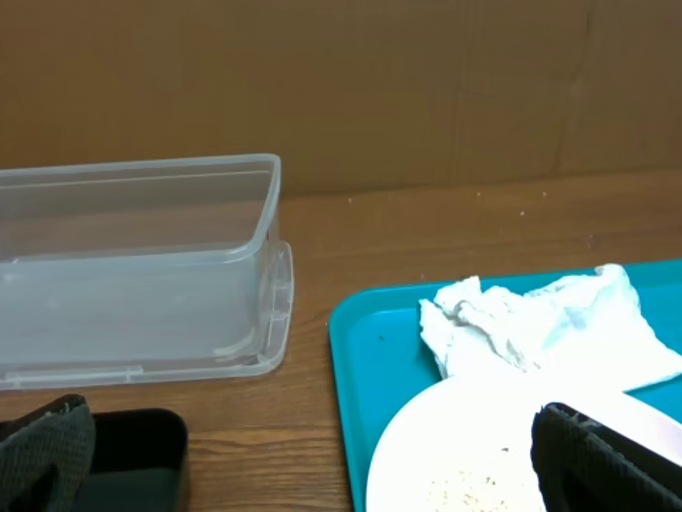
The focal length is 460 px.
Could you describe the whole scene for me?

A clear plastic container and a dark container sit on the left of a brown wooden surface. On the right is a blue tray with a white plate and a crumpled white napkin on it. Dark gripper fingers reach in at the bottom corners, and a plain brown panel stands behind everything.

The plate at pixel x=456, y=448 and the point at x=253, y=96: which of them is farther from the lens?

point at x=253, y=96

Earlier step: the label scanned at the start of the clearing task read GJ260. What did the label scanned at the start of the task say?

The label read GJ260.

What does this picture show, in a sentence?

It shows a robot gripper's view of a wooden table holding a clear plastic container, a dark container, and a blue tray with a crumb-covered white plate and a napkin.

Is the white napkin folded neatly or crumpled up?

The napkin is crumpled up.

